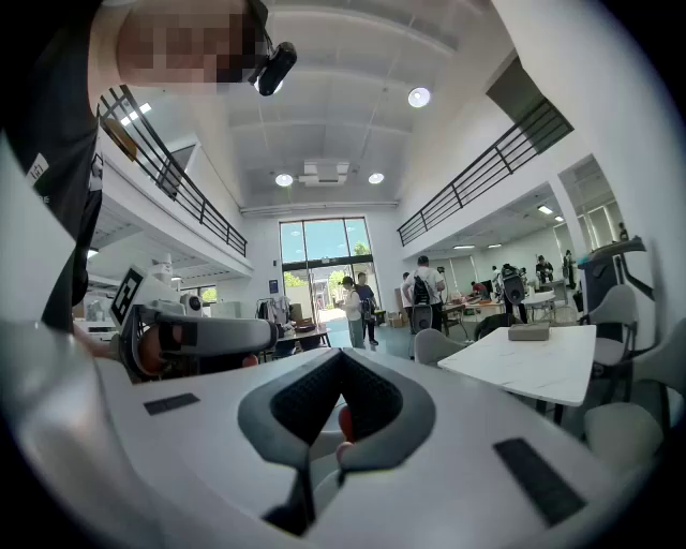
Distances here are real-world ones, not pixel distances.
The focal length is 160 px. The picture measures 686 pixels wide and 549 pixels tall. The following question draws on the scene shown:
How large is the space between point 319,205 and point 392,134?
11.010 ft

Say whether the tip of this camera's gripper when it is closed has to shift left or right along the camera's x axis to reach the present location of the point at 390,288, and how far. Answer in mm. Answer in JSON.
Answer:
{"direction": "right", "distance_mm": 1691}

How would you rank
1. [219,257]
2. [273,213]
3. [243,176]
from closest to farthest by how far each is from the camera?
1. [219,257]
2. [243,176]
3. [273,213]

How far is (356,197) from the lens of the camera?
5.763 meters

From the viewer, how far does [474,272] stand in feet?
18.644

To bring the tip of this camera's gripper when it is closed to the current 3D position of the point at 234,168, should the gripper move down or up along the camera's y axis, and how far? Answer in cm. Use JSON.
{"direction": "up", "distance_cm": 304.3}

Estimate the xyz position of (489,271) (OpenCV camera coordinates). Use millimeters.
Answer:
(5720, 16, 5135)

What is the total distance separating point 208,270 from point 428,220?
6.948 metres

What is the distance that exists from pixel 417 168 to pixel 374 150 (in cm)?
152.9

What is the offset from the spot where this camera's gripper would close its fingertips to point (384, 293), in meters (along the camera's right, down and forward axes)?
(1.437, 0.725, 5.535)

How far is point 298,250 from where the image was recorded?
566.0 cm

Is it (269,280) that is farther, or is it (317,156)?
(269,280)

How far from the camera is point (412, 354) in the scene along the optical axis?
2.454m

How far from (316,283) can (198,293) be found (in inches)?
163.58

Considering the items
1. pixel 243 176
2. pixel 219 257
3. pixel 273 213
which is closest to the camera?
pixel 219 257

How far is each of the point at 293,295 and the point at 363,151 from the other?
524.1cm

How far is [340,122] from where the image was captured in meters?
3.390

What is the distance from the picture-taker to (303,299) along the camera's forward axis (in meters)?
5.368

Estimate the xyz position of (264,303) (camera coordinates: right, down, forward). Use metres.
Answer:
(-2.408, 0.984, 4.559)

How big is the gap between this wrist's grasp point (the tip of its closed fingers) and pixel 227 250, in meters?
4.448

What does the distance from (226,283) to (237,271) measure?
3.458ft

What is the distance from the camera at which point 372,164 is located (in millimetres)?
4969

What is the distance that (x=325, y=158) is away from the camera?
4.437 m

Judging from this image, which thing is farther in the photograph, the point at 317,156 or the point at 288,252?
the point at 288,252

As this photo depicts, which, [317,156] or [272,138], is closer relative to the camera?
[272,138]

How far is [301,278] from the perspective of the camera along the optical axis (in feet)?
18.077

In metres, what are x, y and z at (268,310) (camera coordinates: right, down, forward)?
(-2.218, 1.147, 4.445)
